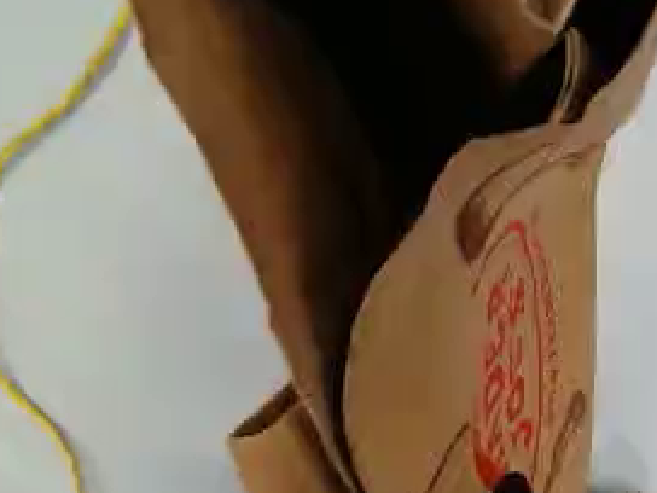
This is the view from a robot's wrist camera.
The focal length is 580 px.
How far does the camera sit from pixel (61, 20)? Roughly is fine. 0.82m
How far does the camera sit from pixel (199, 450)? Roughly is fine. 0.87m
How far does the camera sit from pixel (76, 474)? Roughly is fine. 0.92m
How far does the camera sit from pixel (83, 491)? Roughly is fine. 0.92m
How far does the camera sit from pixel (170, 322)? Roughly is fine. 0.85m
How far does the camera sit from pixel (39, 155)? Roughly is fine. 0.86m
